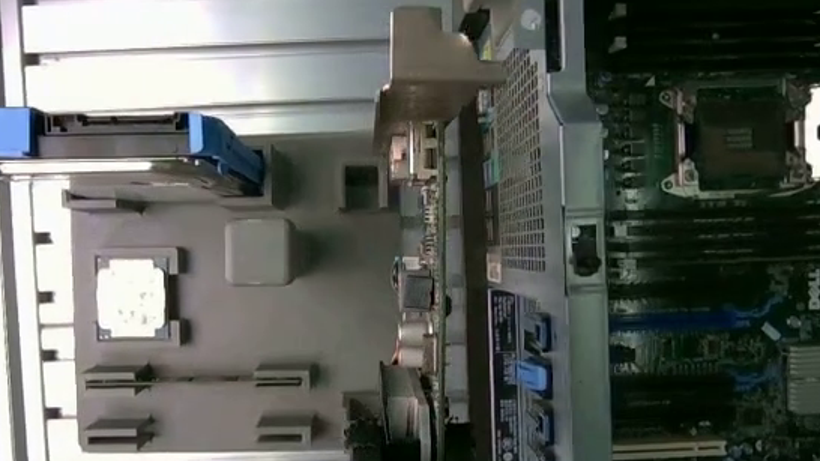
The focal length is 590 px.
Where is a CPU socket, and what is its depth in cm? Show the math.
Location: (738, 128)
Edge pixels: (677, 140), (804, 138)
Size in the image = √((804 − 677)² + (140 − 138)²) = 127 px
Physical size ≈ 8.0 cm
Distance = focal length × physical size ÷ size in the image = 590 × 8.0 ÷ 127 = 37.2 cm
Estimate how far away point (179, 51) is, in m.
0.393
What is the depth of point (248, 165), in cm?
32.0
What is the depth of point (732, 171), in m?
0.377
